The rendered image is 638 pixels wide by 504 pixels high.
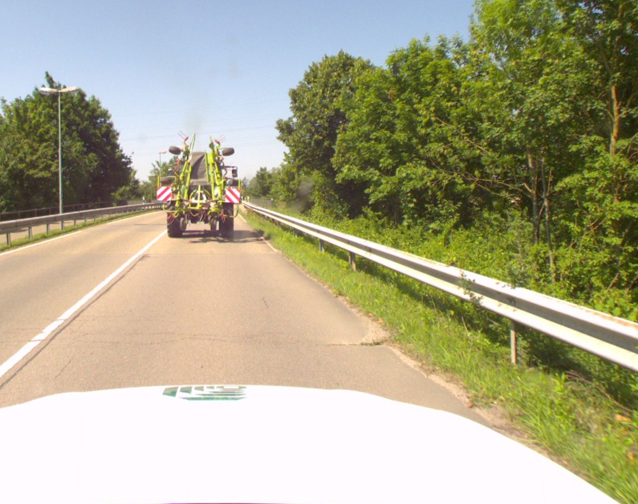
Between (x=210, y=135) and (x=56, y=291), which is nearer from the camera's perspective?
(x=56, y=291)

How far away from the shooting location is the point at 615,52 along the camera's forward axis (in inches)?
426

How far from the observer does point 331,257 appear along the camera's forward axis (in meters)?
11.4

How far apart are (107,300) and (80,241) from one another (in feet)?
31.6

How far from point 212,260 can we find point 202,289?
342 centimetres

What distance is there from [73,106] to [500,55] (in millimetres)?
41117

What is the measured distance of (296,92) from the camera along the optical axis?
86.1 feet

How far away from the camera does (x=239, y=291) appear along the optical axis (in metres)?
8.10

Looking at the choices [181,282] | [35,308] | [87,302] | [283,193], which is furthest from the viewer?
[283,193]

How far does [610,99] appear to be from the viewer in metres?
11.2

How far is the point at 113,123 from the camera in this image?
4704 cm

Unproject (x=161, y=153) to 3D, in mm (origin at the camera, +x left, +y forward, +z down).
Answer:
(17870, 54854, -10766)

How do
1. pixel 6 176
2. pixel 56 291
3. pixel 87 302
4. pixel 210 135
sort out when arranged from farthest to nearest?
1. pixel 6 176
2. pixel 210 135
3. pixel 56 291
4. pixel 87 302

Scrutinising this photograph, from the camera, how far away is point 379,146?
59.6ft

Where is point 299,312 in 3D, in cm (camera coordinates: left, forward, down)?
(33, 688, 76)

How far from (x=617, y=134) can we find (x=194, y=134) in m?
10.5

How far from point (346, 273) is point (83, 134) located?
126ft

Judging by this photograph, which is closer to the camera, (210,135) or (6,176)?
(210,135)

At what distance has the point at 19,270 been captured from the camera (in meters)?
9.43

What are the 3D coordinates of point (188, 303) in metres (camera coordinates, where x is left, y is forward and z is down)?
(1.83, 6.97, 0.71)

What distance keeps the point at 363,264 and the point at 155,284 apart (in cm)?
403

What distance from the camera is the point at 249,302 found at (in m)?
7.29

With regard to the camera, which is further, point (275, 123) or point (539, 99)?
point (275, 123)
